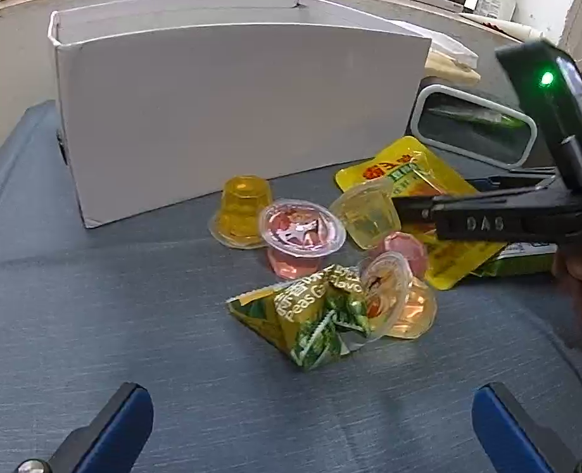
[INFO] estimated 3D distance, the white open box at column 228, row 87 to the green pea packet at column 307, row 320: 15.1 centimeters.
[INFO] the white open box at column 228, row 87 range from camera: 22.8 centimeters.
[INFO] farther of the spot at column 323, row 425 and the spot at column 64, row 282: The spot at column 64, row 282.
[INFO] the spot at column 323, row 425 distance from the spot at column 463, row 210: 12.7 centimeters.
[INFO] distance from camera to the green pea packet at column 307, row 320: 16.5 centimeters.
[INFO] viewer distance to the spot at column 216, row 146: 25.2 centimeters.
